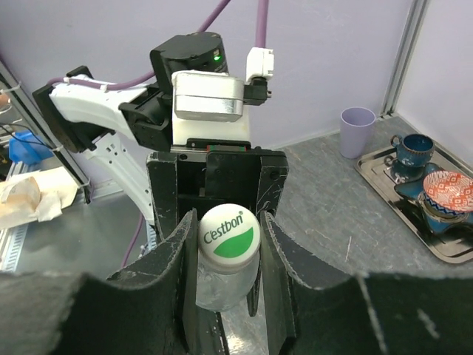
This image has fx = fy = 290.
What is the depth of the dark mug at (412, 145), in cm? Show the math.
Actual size ≈ 8.9 cm
Endpoints: (412, 134), (412, 166)
Apparent size = 166 - 134 = 32 px
Distance = focal length · actual size / apparent size = 290 · 8.9 / 32 = 80.7 cm
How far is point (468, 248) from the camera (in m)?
0.610
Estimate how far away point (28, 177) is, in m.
0.827
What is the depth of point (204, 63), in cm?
23.9
